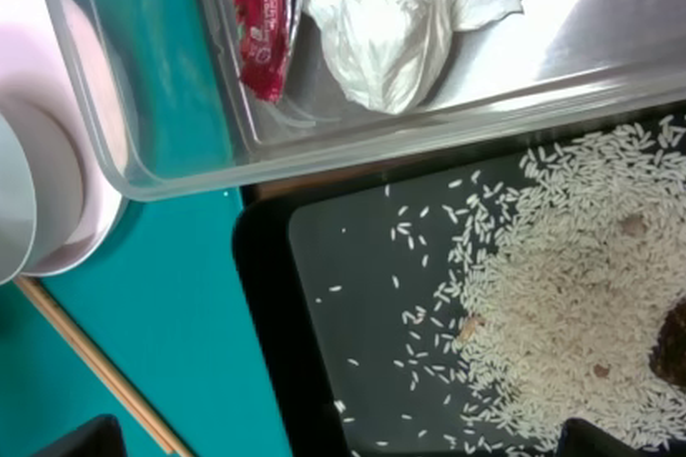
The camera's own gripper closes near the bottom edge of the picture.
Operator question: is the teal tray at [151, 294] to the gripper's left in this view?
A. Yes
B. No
A.
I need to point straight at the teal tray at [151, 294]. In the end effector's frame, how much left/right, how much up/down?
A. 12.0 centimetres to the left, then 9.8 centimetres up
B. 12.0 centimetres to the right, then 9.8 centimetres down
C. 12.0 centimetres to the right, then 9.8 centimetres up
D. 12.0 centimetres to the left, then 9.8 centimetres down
D.
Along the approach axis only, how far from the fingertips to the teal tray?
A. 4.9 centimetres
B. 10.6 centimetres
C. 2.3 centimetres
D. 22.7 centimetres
D.
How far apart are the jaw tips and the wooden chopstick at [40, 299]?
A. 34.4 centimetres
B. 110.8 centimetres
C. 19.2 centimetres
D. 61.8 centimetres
A.
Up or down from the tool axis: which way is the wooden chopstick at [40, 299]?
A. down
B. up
A.
